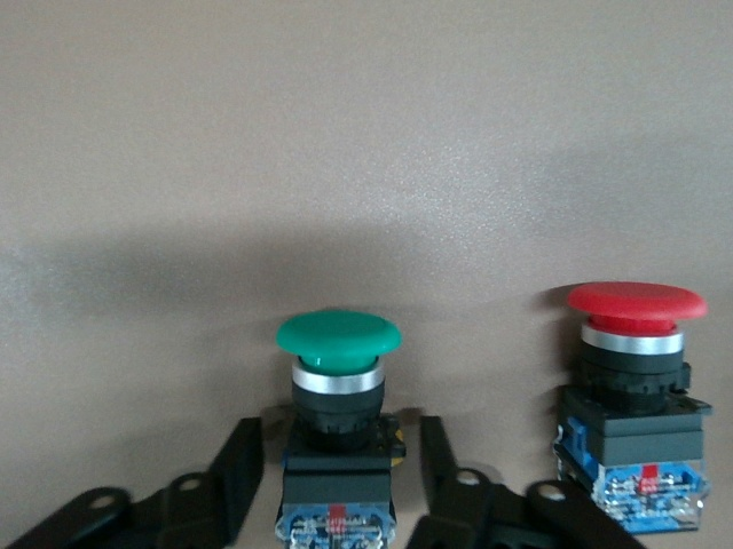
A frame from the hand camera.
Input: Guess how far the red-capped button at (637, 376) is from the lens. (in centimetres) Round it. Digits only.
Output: 13
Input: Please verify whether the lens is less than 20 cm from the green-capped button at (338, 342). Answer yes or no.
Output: yes
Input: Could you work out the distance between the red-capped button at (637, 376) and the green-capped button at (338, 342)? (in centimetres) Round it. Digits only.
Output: 9
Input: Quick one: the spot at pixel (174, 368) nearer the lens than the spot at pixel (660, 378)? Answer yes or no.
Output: no
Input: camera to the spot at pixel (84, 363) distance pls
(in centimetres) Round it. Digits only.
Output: 15
